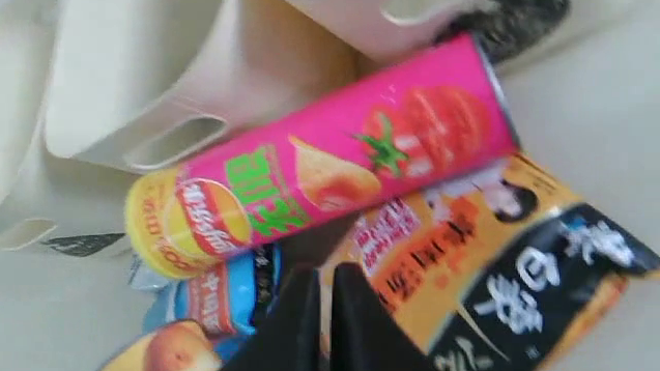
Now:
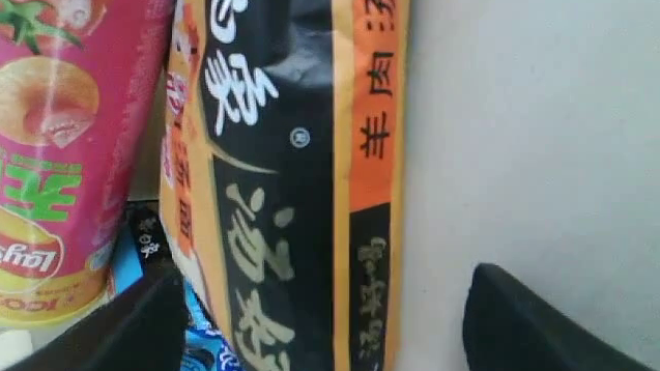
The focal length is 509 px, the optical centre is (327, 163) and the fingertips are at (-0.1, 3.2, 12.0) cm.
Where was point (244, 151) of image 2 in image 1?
[493, 336]
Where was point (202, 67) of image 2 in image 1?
[488, 270]
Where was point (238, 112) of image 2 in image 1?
[507, 319]
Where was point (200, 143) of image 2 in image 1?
[446, 297]
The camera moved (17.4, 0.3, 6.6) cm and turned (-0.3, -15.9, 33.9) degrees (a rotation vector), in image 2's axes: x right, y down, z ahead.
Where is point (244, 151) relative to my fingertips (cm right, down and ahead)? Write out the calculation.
Same point in image 1: (493, 336)
Lens distortion: small
Without the rotation = (493, 336) rotated by (0.3, 15.9, -33.9) degrees = (747, 174)
Disparity in x = 747 − 244 = 503 px
Pixels from centre = 747 − 327 = 420 px
Depth = (focal length × move right − pixels from centre × move ahead) / disparity = (509 × 17.4 − 420 × 6.6) / 503 = (8856.6 − 2772) / 503 = 6084.6 / 503 = 12.1 cm
Right of the camera = (x − centre x) × depth / focal length = (244 − 327) × 12.1 / 509 = -2.0 cm
Down from the camera = (y − centre y) × depth / focal length = (151 − 163) × 12.1 / 509 = -0.3 cm
Offset = (right, down, depth) − fingertips = (-2.0, -0.3, 12.1) − (-0.1, 3.2, 12.0) = (-1.9, -3.5, 0.1) cm
Between the fingers? no
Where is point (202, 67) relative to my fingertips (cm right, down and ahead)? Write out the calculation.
Same point in image 1: (488, 270)
Lens distortion: small
Without the rotation = (488, 270) rotated by (0.3, 15.9, -33.9) degrees = (694, 114)
Disparity in x = 694 − 202 = 492 px
Pixels from centre = 694 − 327 = 367 px
Depth = (focal length × move right − pixels from centre × move ahead) / disparity = (509 × 17.4 − 367 × 6.6) / 492 = (8856.6 − 2422.2) / 492 = 6434.4 / 492 = 13.1 cm
Right of the camera = (x − centre x) × depth / focal length = (202 − 327) × 13.1 / 509 = -3.2 cm
Down from the camera = (y − centre y) × depth / focal length = (67 − 163) × 13.1 / 509 = -2.5 cm
Offset = (right, down, depth) − fingertips = (-3.2, -2.5, 13.1) − (-0.1, 3.2, 12.0) = (-3.1, -5.7, 1.1) cm
Between the fingers? no
